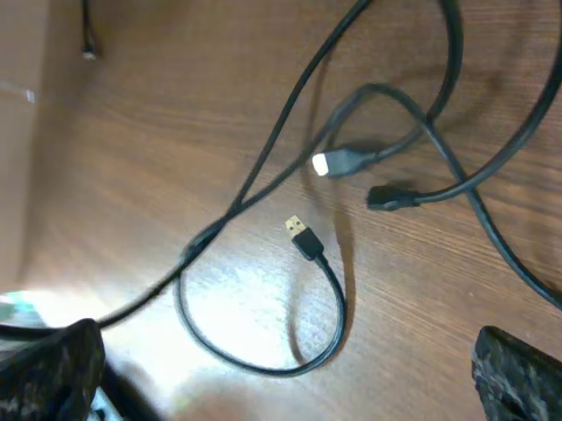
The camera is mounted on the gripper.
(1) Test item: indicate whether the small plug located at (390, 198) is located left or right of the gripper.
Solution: right
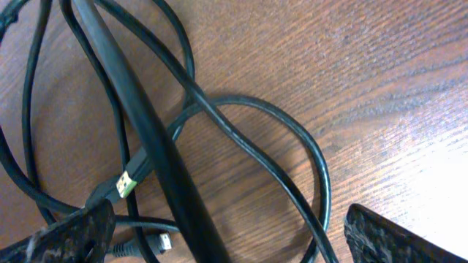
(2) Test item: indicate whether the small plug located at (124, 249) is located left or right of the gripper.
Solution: left
